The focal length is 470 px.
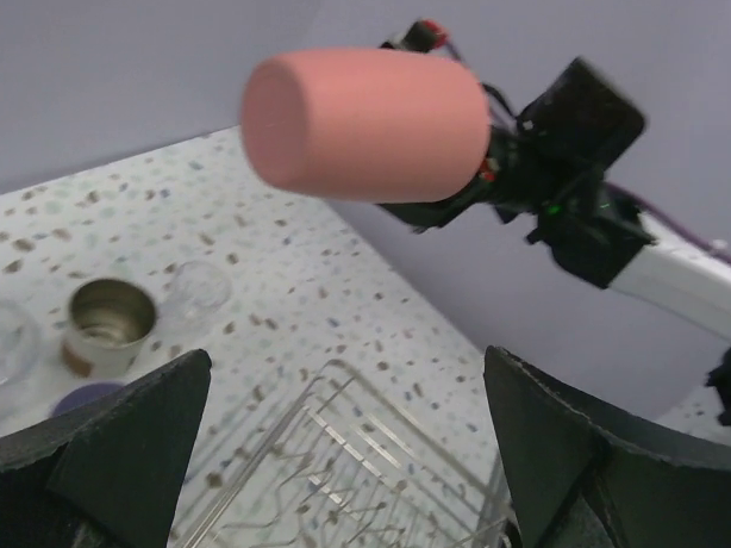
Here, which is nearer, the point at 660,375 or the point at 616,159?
the point at 616,159

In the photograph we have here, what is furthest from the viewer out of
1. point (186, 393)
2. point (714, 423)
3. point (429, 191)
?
point (714, 423)

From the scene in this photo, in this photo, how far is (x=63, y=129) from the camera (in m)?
0.542

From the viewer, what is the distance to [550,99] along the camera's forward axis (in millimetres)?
325

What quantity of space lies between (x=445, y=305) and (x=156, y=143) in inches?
22.63

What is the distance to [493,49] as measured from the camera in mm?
681

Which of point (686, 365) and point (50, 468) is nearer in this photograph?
point (50, 468)

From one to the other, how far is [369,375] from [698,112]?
0.564 meters

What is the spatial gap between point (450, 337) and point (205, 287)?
1.443 ft

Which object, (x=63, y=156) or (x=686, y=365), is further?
(x=686, y=365)

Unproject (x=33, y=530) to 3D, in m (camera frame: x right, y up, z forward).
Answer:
(-0.049, -0.038, 0.069)

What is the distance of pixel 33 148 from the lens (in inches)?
20.85

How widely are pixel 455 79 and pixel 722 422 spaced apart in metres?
0.434

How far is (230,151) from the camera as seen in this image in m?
0.802

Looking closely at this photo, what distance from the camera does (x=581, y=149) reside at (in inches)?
13.00

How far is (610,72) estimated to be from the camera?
0.620 metres

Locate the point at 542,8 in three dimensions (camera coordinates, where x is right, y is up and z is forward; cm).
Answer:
(24.3, 36.4, 62.9)

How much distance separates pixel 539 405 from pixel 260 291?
0.584m

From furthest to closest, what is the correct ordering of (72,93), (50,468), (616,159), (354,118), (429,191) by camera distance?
(72,93) → (616,159) → (429,191) → (354,118) → (50,468)

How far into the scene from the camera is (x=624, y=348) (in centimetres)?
78.1

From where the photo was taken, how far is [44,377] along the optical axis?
0.442m

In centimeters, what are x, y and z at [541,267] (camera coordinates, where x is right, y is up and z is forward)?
(30.1, 1.1, 78.8)

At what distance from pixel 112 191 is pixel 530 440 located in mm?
648
